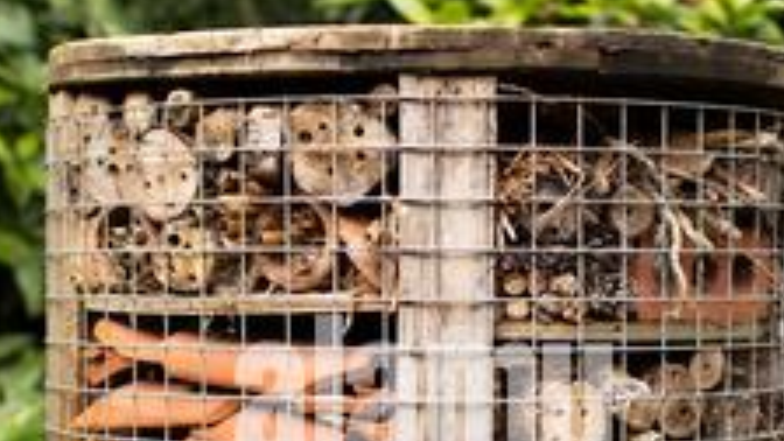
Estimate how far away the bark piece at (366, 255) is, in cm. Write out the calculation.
Endpoints: (375, 219), (384, 297)
Real size: about 14.6 cm
Apparent size = sqrt((384 - 375)^2 + (297 - 219)^2) = 79 px
Focal length: about 1890 px
Distance from the camera = focal length * real size / apparent size = 1890 * 14.6 / 79 = 349.3 cm
